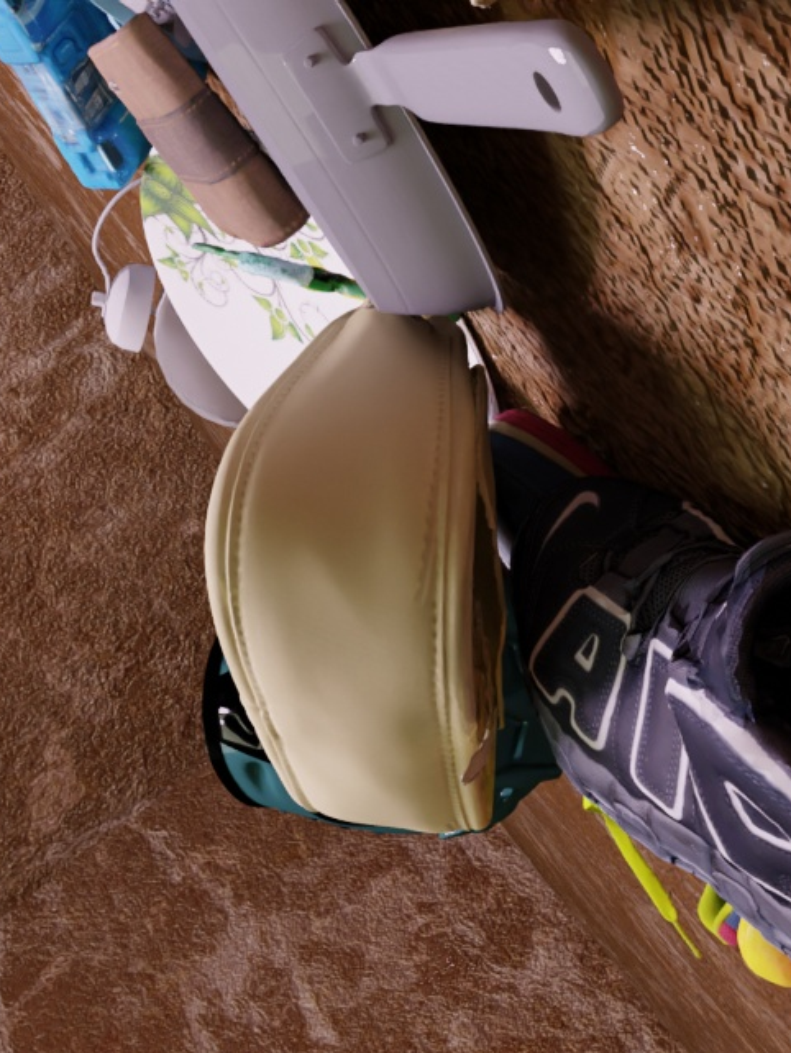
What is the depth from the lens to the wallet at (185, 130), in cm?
61.4
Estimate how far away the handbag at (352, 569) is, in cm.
57.5
